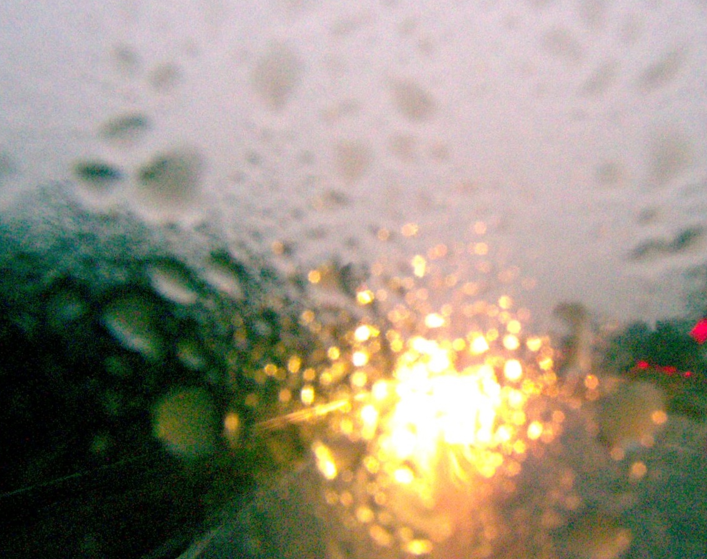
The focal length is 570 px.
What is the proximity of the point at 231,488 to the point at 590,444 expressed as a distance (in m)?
8.00

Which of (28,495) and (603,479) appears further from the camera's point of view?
(28,495)

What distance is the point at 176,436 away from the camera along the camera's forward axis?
21.0 meters

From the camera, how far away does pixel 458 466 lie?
9885mm

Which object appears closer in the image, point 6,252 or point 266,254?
point 6,252

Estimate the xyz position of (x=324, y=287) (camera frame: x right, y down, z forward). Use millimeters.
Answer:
(-3100, 1158, 64614)

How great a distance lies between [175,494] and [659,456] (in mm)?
8439

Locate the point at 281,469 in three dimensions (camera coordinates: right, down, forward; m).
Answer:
(-1.33, 3.54, 10.32)

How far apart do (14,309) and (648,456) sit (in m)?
20.0

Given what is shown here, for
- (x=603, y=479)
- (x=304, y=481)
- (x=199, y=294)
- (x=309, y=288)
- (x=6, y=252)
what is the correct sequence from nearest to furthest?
1. (x=603, y=479)
2. (x=304, y=481)
3. (x=6, y=252)
4. (x=199, y=294)
5. (x=309, y=288)

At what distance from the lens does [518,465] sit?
374 inches

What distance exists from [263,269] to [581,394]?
2949 cm

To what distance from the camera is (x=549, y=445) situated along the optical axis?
12.2 m

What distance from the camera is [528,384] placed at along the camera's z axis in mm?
52478

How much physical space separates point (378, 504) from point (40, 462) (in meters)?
11.6

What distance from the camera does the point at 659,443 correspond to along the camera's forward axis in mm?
11667

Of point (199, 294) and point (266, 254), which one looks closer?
point (199, 294)

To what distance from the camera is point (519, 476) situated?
8653 mm

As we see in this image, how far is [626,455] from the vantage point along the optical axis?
10.2 meters

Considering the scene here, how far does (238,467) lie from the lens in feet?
33.1

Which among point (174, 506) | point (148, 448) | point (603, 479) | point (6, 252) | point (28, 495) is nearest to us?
point (174, 506)

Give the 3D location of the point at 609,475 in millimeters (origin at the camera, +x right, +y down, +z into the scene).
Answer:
(4112, 3105, 8379)

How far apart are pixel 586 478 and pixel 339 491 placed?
12.5 feet
